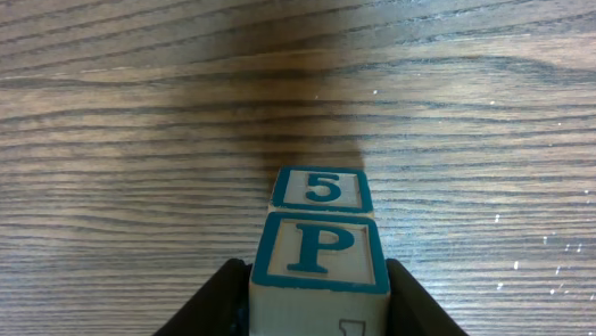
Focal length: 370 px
pre-approach TCP alignment for the small wooden cube at (316, 189) = Right by 0cm, up by 1cm.
the cream picture cube at (319, 280) separation from fingertips = 2cm.
